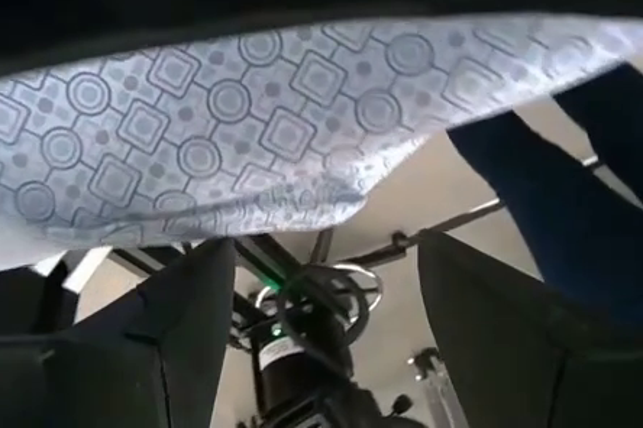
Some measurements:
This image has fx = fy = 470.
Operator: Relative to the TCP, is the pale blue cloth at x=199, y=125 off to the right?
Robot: no
